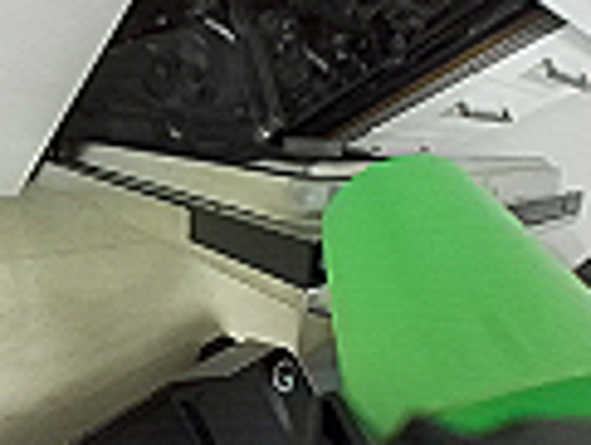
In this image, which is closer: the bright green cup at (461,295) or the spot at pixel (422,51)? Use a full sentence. Of the bright green cup at (461,295) and the spot at pixel (422,51), nearest the camera position is the bright green cup at (461,295).
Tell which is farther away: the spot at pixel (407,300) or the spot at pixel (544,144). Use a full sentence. Between the spot at pixel (407,300) and the spot at pixel (544,144), the greater distance from the camera belongs to the spot at pixel (544,144).
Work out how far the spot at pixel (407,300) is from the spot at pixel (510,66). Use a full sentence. The Euclidean distance from the spot at pixel (407,300) to the spot at pixel (510,66) measures 803 mm.
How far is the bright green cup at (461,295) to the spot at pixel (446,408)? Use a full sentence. In the real scene, the bright green cup at (461,295) and the spot at pixel (446,408) are separated by 40 mm, point to point.
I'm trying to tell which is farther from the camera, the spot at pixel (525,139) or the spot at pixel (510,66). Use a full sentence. Comparing the spot at pixel (525,139) with the spot at pixel (510,66), the object at greater depth is the spot at pixel (525,139).
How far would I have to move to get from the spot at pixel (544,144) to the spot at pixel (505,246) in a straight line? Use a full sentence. The estimated distance from the spot at pixel (505,246) to the spot at pixel (544,144) is 1084 mm.
